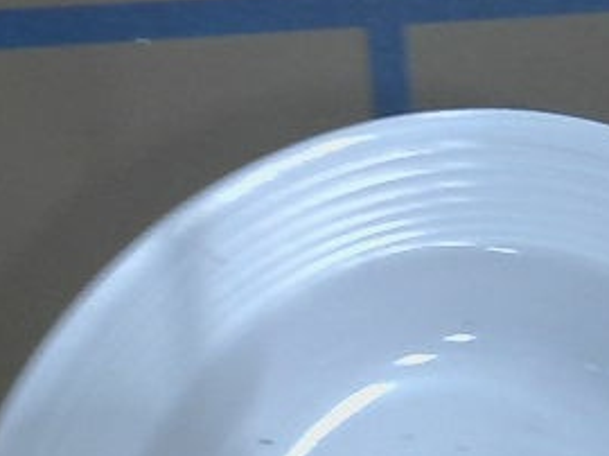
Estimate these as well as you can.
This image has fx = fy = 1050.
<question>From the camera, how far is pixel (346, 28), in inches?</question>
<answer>10.3 in</answer>
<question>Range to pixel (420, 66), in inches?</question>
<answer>10.4 in</answer>
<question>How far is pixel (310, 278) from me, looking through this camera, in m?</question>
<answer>0.223 m</answer>
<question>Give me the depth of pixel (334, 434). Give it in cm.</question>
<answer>23.6 cm</answer>
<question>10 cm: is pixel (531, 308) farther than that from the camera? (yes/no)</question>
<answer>Yes</answer>
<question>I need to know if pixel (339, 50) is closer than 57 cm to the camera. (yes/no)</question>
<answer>Yes</answer>
